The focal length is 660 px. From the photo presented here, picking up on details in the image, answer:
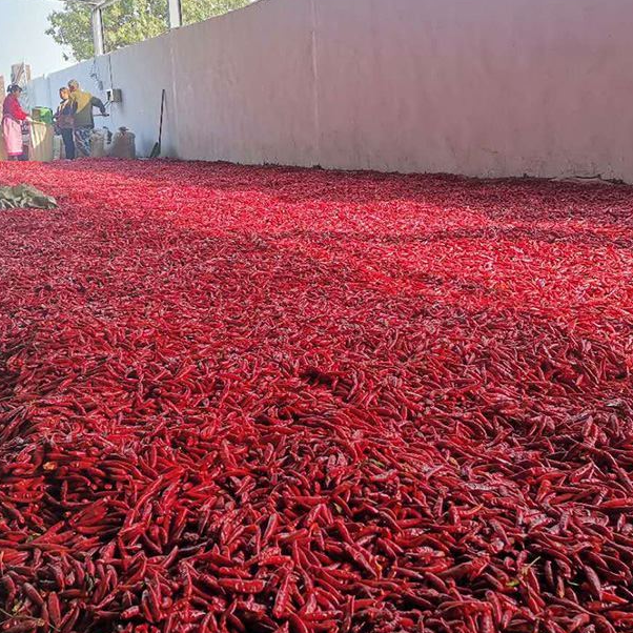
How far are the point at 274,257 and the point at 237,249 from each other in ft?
1.65

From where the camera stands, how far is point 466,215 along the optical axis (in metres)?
7.09

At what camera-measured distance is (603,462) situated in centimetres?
237

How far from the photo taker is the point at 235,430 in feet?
8.48

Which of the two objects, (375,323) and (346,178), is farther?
(346,178)

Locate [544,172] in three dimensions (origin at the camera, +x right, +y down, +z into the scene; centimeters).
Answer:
(323, -204, 939)

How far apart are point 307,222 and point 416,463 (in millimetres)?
4930

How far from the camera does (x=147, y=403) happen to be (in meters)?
2.84

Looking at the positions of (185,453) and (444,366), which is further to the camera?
(444,366)

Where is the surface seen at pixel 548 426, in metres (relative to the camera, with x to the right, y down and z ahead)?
(0.90, 0.43, 2.61)

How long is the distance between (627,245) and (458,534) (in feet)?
13.4

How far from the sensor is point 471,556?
1.89 metres

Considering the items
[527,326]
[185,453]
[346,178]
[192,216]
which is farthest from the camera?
[346,178]

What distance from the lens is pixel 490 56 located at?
971 centimetres

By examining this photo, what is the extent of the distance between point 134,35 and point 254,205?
33362mm

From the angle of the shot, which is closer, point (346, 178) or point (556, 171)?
point (556, 171)

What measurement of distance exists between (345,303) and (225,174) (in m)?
10.2

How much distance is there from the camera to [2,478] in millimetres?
2361

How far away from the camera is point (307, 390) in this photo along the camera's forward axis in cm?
291

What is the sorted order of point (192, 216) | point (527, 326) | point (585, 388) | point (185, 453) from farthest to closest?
point (192, 216) → point (527, 326) → point (585, 388) → point (185, 453)

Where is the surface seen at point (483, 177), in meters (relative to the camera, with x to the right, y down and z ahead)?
(2.60, -2.18, 10.32)

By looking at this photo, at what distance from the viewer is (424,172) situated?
447 inches

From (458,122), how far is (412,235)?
515 centimetres
